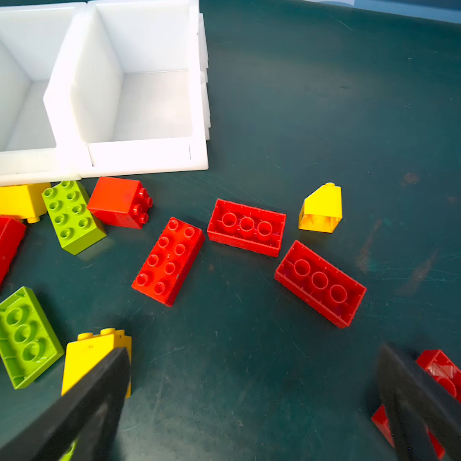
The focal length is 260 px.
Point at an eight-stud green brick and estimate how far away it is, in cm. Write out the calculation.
Position in the image: (79, 229)
Endpoints: (58, 184), (87, 247)
Apparent size = √((87 − 58)² + (247 − 184)²) = 69 px
Physical size ≈ 6.7 cm
Distance = focal length × physical size / apparent size = 260 × 6.7 / 69 = 25.2 cm
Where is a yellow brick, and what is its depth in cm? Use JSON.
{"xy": [90, 349], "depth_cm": 17.7}
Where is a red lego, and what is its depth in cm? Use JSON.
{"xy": [317, 282], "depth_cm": 20.9}
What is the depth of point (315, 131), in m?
0.299
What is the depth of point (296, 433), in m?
0.180
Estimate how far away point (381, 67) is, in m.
0.345
